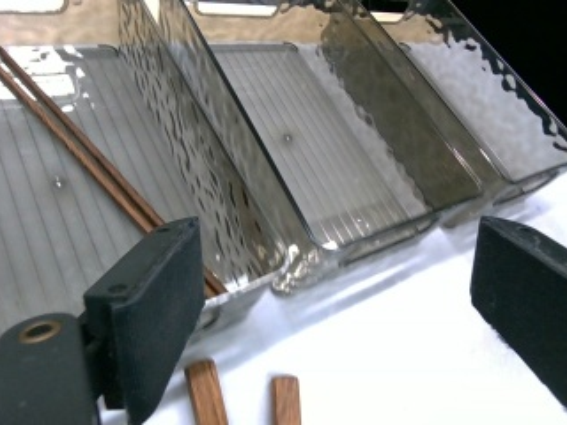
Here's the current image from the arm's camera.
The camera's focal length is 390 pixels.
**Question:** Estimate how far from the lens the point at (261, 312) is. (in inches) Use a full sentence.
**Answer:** The point at (261, 312) lies at roughly 9.9 inches from the camera.

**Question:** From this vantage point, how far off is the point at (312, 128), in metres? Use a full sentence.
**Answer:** In this image, the depth of the point at (312, 128) is roughly 0.358 metres.

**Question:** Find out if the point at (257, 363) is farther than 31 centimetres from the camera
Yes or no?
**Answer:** No

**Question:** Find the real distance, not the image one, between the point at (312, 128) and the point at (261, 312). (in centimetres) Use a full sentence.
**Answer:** distance from the point at (312, 128) to the point at (261, 312) is roughly 18.4 centimetres

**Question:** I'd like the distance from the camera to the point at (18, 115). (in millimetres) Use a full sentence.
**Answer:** Looking through the camera, the point at (18, 115) is about 271 millimetres away.

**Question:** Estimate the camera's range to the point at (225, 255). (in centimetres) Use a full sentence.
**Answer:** The point at (225, 255) appears at a camera distance of 25.3 centimetres.

